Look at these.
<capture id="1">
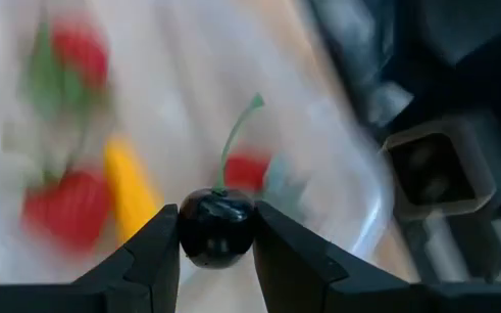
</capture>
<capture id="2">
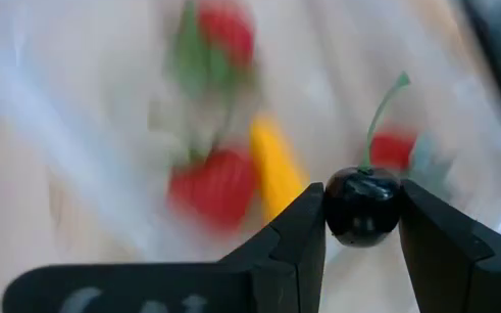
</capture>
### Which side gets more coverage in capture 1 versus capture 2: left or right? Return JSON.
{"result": "right"}

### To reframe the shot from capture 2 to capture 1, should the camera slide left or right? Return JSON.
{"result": "right"}

